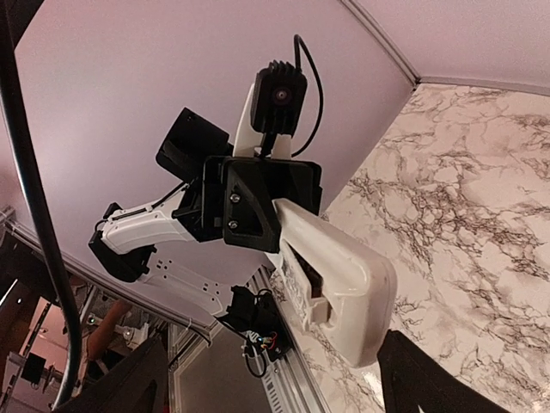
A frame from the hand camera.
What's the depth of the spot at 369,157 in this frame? ~74.1 centimeters
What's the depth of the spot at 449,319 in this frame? ~36.1 centimeters
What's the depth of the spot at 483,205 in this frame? ~40.6 centimeters
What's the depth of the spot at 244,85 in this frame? ~68.6 centimeters
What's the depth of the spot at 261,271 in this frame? ~86.3 centimeters
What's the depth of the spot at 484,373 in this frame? ~27.1 centimeters
